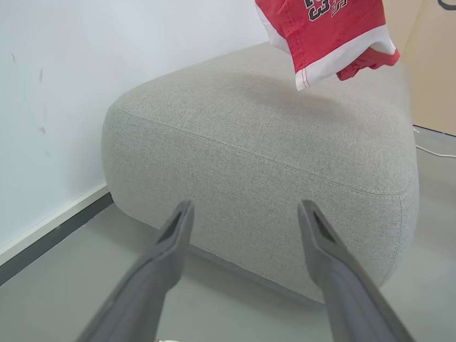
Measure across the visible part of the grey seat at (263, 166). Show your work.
Physical size ≈ 51.9 cm
Endpoints: (101, 139), (419, 193)
Size in the image = √((419 − 101)² + (193 − 139)²) = 323 px
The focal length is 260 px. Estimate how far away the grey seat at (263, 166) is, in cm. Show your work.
Depth = focal length × physical size ÷ size in the image = 260 × 51.9 ÷ 323 = 41.8 cm
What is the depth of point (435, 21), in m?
1.056
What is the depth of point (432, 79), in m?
1.168
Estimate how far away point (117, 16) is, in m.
0.518
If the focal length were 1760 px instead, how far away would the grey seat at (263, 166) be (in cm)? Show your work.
Depth = focal length × physical size ÷ size in the image = 1760 × 51.9 ÷ 323 = 282.8 cm
